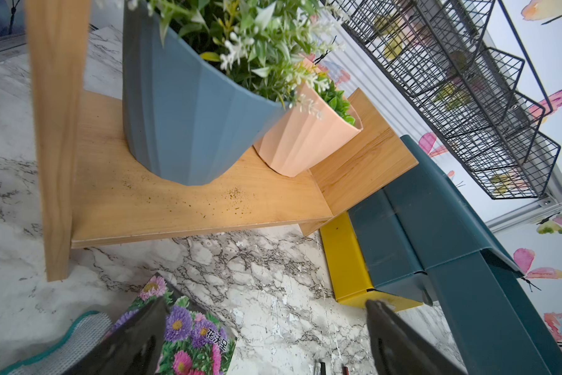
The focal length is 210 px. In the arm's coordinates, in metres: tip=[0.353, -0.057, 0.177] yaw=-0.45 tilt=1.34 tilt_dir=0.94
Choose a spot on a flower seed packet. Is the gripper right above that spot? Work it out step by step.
Flower seed packet: at (198, 349)
Where the gripper would land: (162, 364)
Offset right in the picture ~ 0.029 m
Offset up in the picture ~ 0.014 m
Picture right, in the arm's axes = (cos(yaw), sin(yaw)) = (cos(-0.45), sin(-0.45)) = (0.900, -0.435)
Picture up, in the arm's axes = (-sin(yaw), cos(yaw)) = (0.435, 0.900)
Move = offset right * picture right + offset up * picture up = 0.029 * (0.900, -0.435) + 0.014 * (0.435, 0.900) = (0.032, 0.000) m
Goal = tip + move = (0.353, -0.057) + (0.032, 0.000) = (0.385, -0.057) m
Distance to move = sqrt(0.032**2 + 0.000**2) = 0.032 m
Lined up (within 0.02 m)? 0.032 >= 0.02, so no
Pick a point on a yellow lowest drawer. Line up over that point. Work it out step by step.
Yellow lowest drawer: at (350, 276)
Where the gripper would land: (162, 364)
Offset right in the picture ~ 0.257 m
Offset up in the picture ~ 0.130 m
Picture right, in the arm's axes = (cos(yaw), sin(yaw)) = (cos(-0.45), sin(-0.45)) = (0.900, -0.435)
Picture up, in the arm's axes = (-sin(yaw), cos(yaw)) = (0.435, 0.900)
Move = offset right * picture right + offset up * picture up = 0.257 * (0.900, -0.435) + 0.130 * (0.435, 0.900) = (0.288, 0.005) m
Goal = tip + move = (0.353, -0.057) + (0.288, 0.005) = (0.641, -0.052) m
Distance to move = sqrt(0.288**2 + 0.005**2) = 0.288 m
Lined up already (within 0.02 m)? 0.288 >= 0.02, so no
